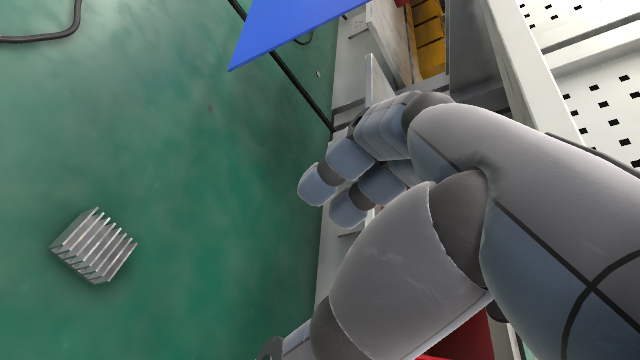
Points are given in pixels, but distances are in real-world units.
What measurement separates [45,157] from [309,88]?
0.542m

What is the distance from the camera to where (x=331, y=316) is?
86mm

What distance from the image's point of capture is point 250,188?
0.521m

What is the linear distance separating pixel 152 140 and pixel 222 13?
278 millimetres

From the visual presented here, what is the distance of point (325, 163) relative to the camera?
16.6 cm

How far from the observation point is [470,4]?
56.5 centimetres

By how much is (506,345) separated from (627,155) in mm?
3702

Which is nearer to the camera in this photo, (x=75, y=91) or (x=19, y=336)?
(x=19, y=336)

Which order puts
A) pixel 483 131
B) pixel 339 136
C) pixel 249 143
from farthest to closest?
pixel 249 143, pixel 339 136, pixel 483 131

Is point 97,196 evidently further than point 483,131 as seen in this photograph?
Yes

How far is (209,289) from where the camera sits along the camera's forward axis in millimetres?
412

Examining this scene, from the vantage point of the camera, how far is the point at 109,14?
0.395 meters

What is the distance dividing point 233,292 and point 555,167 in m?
0.427

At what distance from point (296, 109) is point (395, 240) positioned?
64.8 centimetres

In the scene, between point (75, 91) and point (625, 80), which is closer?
point (75, 91)

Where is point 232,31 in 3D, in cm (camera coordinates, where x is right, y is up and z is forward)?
(-13.6, 23.1, 58.8)

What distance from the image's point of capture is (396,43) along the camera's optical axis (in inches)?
32.13

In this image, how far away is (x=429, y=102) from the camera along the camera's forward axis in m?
0.111

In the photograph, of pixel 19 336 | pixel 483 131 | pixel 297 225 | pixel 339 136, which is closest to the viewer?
pixel 483 131

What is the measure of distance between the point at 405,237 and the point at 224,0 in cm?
61.8

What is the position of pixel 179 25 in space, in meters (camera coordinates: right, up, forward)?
(-0.180, 0.198, 0.485)

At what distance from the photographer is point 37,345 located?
266mm

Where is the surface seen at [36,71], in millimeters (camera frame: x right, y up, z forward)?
(-236, 90, 316)
